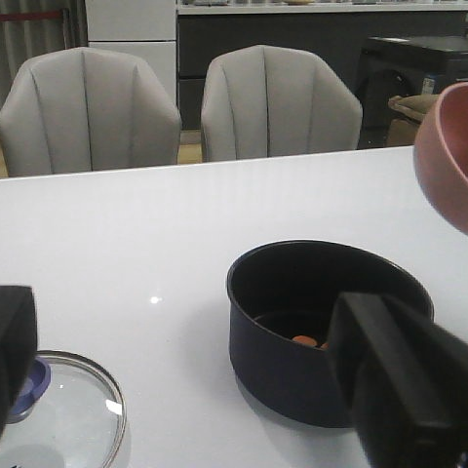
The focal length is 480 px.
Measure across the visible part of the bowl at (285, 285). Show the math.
Real span ≈ 16.9 cm
Opposite edges: (254, 395), (362, 250)
Apparent span = √((362 − 254)² + (395 − 250)²) = 181 px
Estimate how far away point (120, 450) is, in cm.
37.7
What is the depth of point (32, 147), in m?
1.219
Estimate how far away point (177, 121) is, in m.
1.279
